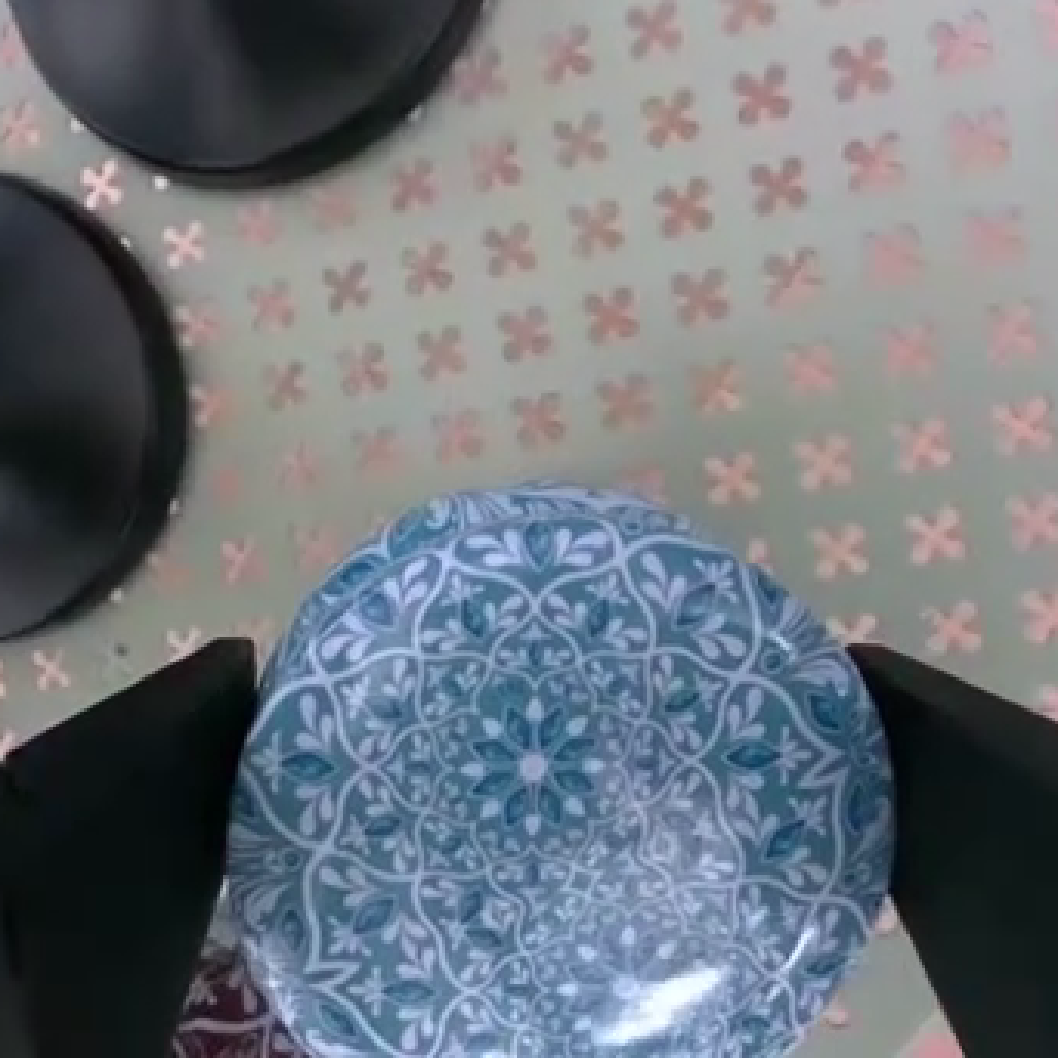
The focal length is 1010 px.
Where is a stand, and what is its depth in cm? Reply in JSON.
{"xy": [239, 57], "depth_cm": 12.5}
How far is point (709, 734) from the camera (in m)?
0.085
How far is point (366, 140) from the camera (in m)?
0.130
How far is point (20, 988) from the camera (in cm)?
6.0
